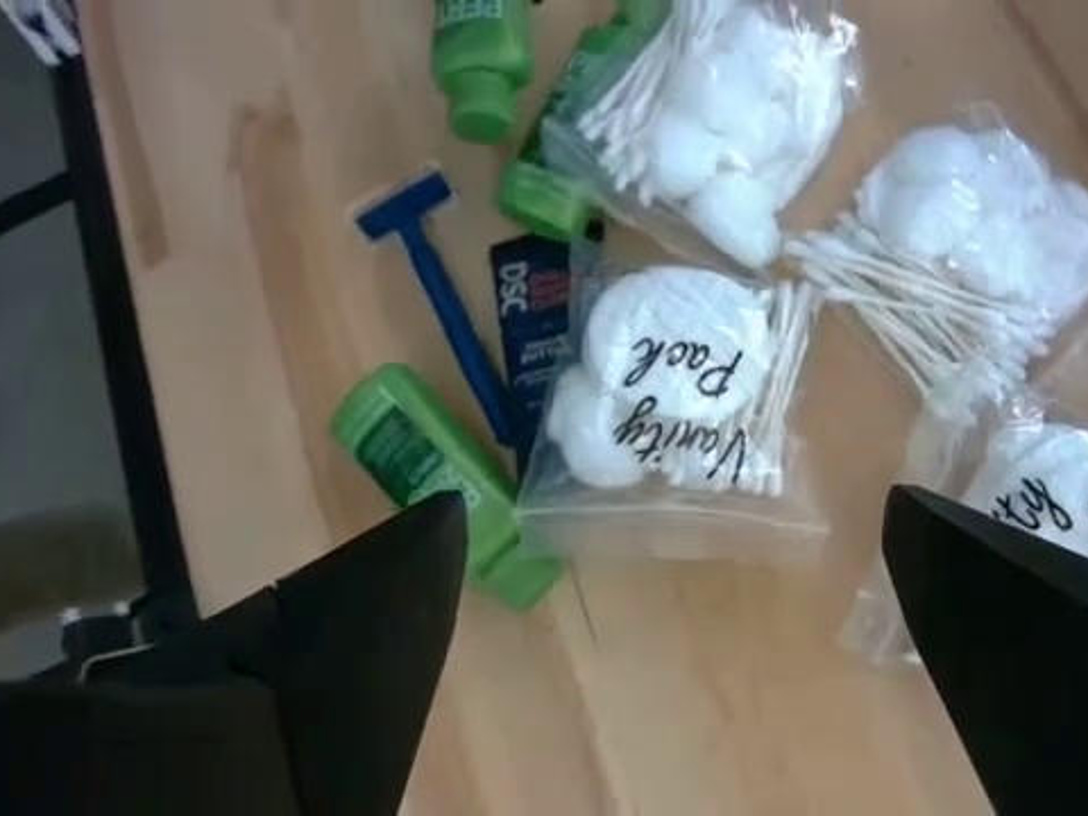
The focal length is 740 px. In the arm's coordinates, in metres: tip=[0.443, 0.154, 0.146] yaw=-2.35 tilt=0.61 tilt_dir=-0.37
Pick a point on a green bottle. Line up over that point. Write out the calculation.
Green bottle: at (395, 429)
Where the gripper would land: (770, 542)
Offset right in the image ≈ -0.126 m
Offset up in the image ≈ 0.040 m
Image right, in the arm's axes = (cos(yaw), sin(yaw)) = (cos(-2.35), sin(-2.35)) = (-0.703, -0.711)
Image up, in the arm's axes = (-sin(yaw), cos(yaw)) = (0.711, -0.703)
Move = offset right × image right + offset up × image up = -0.126 × (-0.703, -0.711) + 0.040 × (0.711, -0.703) = (0.117, 0.061) m
Goal = tip + move = (0.443, 0.154) + (0.117, 0.061) = (0.560, 0.215) m
Distance to move = √(0.117² + 0.061²) = 0.132 m
Lined up before moving (within 0.02 m)? 0.132 ≥ 0.02, so no
